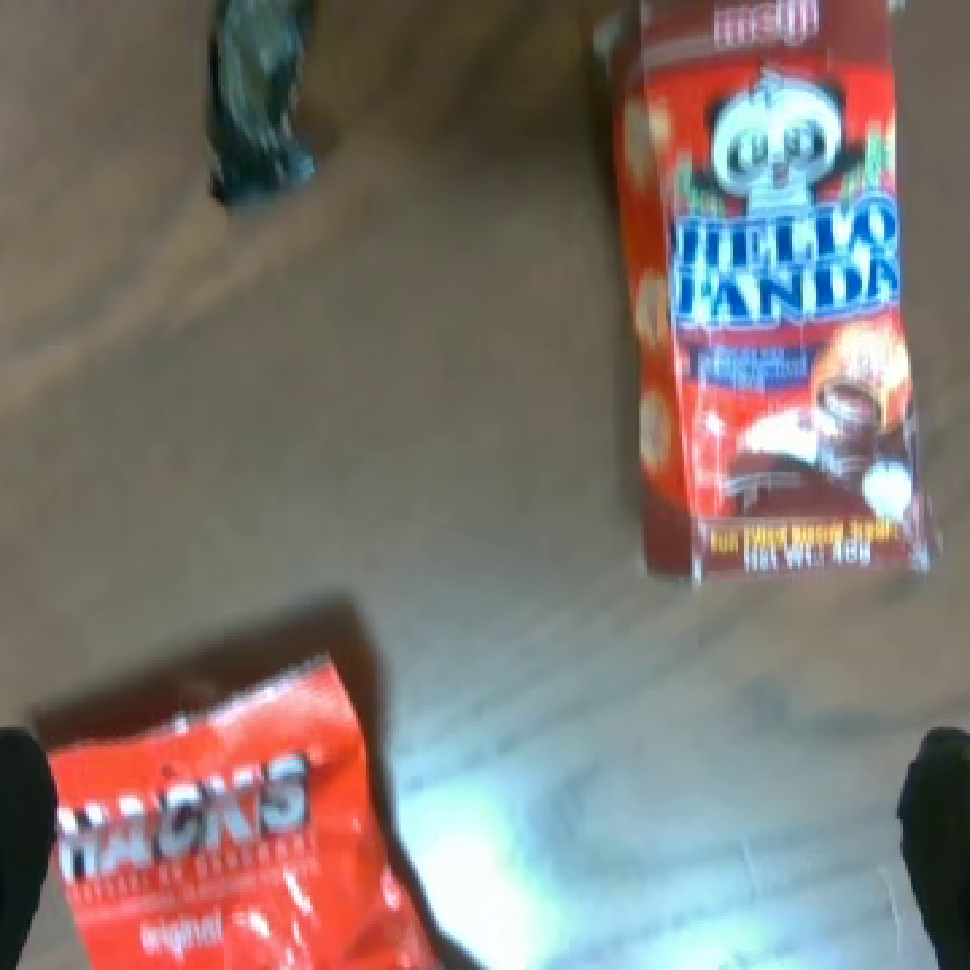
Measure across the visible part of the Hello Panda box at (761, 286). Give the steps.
Physical size ≈ 6.4 cm
Edge pixels: (629, 297), (900, 276)
Size in pixels = sqrt((900 - 629)^2 + (297 - 276)^2) = 272 px
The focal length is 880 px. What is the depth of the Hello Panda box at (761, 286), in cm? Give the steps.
Depth = focal length * physical size / size in pixels = 880 * 6.4 / 272 = 20.7 cm
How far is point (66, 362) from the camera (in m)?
0.271
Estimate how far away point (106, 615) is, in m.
0.275
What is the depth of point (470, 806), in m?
0.270
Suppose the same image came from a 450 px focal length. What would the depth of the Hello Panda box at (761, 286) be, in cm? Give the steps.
Depth = focal length * physical size / size in pixels = 450 * 6.4 / 272 = 10.6 cm
